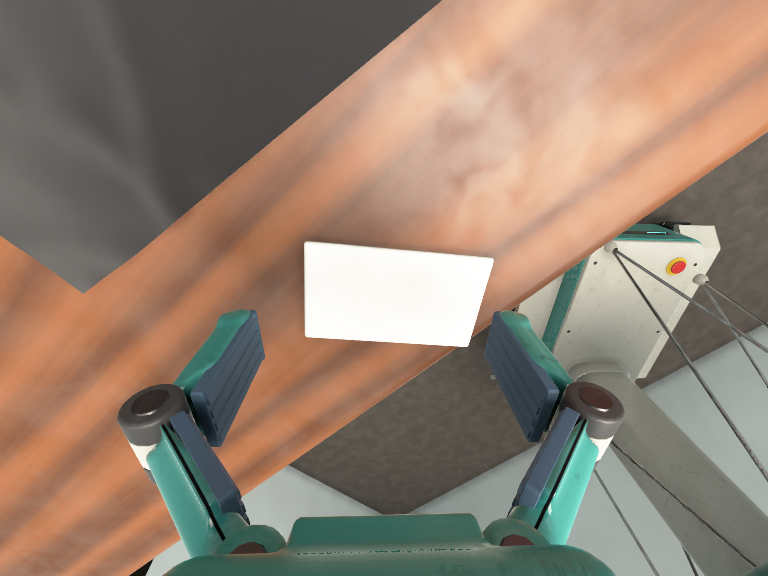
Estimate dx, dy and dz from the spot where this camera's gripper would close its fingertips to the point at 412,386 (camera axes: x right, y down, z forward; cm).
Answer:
(11.5, 36.7, 110.1)

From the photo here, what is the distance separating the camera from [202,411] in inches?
3.60

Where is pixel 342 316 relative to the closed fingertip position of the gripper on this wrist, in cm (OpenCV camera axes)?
(-2.0, -0.3, 4.4)

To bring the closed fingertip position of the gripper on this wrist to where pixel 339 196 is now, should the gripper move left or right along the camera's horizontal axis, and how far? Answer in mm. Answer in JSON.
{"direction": "left", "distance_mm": 18}

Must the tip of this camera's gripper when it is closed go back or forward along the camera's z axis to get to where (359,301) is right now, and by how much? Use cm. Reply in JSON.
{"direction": "forward", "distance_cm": 4.0}

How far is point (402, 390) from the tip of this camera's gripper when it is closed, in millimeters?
1177

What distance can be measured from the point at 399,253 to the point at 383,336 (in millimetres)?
54

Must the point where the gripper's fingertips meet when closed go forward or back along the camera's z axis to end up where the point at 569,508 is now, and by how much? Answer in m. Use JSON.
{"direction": "back", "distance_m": 0.063}

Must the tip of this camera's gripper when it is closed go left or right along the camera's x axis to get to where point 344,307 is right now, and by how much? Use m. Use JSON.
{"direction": "left", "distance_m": 0.019}

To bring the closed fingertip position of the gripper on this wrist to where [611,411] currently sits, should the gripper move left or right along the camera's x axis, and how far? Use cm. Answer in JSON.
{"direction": "right", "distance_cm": 6.5}

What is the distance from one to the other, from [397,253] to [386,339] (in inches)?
2.18

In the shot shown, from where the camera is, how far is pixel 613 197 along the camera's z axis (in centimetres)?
15.8

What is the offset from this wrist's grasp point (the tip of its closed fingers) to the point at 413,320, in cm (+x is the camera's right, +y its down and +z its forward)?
(2.0, 0.0, 4.8)

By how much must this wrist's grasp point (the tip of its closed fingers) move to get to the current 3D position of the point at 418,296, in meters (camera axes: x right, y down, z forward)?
(0.022, -0.015, 0.040)

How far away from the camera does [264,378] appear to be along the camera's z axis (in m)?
0.20

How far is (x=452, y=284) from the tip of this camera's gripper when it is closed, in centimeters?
5.9

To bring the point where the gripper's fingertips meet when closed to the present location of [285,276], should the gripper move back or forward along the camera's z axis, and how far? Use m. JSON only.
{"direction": "forward", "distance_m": 0.035}

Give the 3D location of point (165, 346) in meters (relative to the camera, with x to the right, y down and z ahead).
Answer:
(-0.131, 0.035, 0.189)

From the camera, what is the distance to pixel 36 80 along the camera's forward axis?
12.4 cm

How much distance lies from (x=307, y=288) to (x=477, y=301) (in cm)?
9.5
